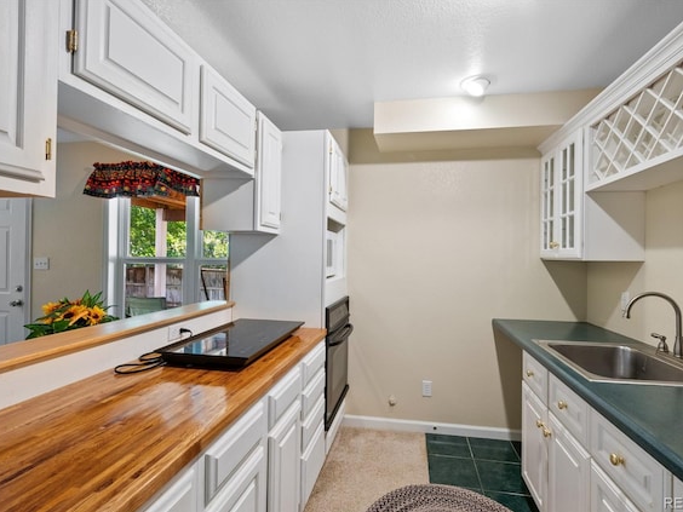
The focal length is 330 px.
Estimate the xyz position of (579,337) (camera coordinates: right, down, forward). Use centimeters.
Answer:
(148, 50, 201)

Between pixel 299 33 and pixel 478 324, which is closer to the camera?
pixel 299 33

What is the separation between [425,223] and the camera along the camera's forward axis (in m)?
2.71

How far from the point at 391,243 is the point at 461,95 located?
3.92ft

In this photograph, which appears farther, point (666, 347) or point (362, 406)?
point (362, 406)

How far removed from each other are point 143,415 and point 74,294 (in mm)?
3143

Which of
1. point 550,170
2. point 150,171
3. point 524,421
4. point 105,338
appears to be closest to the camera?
point 105,338

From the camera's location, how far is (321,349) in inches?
79.3

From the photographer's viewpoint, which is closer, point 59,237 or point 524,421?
point 524,421

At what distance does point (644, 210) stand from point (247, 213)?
7.59 ft

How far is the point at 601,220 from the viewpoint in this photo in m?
1.92

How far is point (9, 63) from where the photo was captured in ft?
2.47

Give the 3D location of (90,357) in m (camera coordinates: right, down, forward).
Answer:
(-0.91, 0.37, 1.26)

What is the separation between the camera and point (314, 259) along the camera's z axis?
2142 millimetres

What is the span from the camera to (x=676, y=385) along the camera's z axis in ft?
4.00

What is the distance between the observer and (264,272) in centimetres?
222

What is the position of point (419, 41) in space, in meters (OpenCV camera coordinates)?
(0.41, -1.10, 1.70)

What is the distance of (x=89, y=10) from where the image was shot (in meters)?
0.92

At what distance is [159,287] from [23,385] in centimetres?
263

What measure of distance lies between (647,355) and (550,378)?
538mm

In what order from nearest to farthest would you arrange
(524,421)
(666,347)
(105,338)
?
(105,338) → (666,347) → (524,421)

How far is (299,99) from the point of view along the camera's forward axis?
2.41m

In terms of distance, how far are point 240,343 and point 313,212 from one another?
934 millimetres
